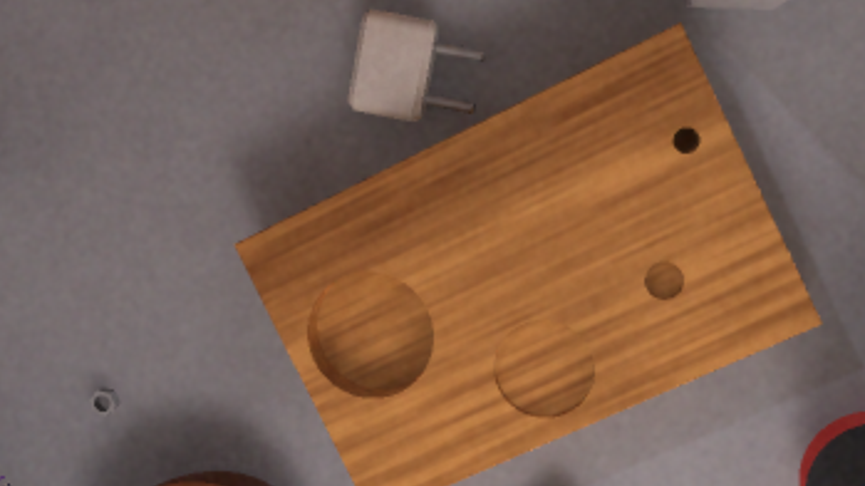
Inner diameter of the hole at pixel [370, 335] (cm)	5
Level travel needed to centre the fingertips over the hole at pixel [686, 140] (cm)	7
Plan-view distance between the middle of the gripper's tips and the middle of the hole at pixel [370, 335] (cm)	7
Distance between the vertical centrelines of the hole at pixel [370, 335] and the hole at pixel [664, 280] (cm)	11
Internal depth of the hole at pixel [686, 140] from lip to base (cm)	2
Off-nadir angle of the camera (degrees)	12
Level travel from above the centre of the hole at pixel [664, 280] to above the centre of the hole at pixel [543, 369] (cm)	5
